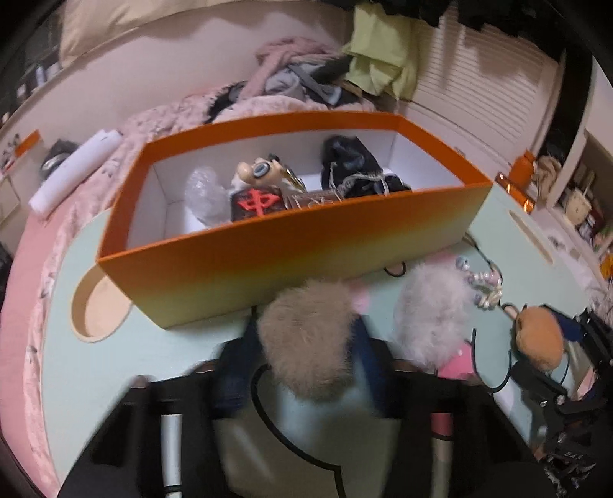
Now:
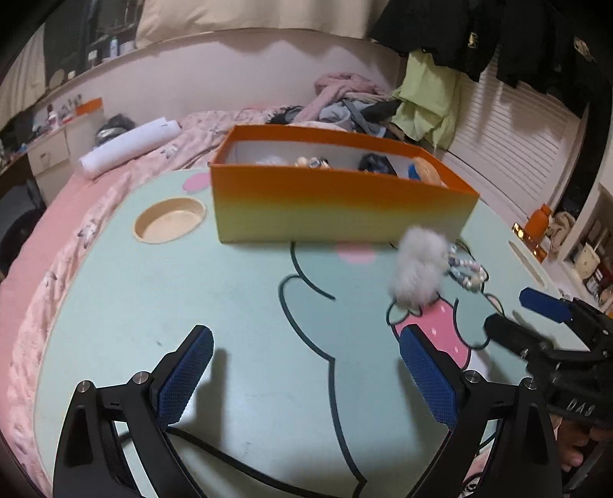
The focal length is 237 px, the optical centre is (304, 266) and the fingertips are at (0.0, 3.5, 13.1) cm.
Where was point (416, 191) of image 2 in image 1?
[416, 204]
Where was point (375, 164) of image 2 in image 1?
[345, 153]
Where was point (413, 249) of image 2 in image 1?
[426, 307]
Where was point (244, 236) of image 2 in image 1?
[186, 317]
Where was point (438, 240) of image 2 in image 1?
[459, 283]
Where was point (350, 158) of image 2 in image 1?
[308, 145]
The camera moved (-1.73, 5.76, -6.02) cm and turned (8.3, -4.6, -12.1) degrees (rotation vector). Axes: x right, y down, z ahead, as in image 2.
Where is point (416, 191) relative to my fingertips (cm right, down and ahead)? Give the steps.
In image 1: (416, 204)
Lens distortion: too large to triangulate
Depth by eye ≈ 16.8 cm
Right of the camera ≈ 9.0 cm
Down from the camera ≈ -6.0 cm
Offset = (right, down, depth) - fingertips = (9.0, -6.0, 16.8) - (0.0, 3.5, 13.1) = (9.0, -9.5, 3.7) cm
Between the fingers? no
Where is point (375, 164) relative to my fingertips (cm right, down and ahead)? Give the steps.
In image 1: (345, 153)
Lens distortion: too large to triangulate
Depth by eye ≈ 24.9 cm
Right of the camera ≈ 8.3 cm
Down from the camera ≈ -11.9 cm
Offset = (right, down, depth) - fingertips = (8.3, -11.9, 24.9) - (0.0, 3.5, 13.1) = (8.3, -15.4, 11.8) cm
Between the fingers? no
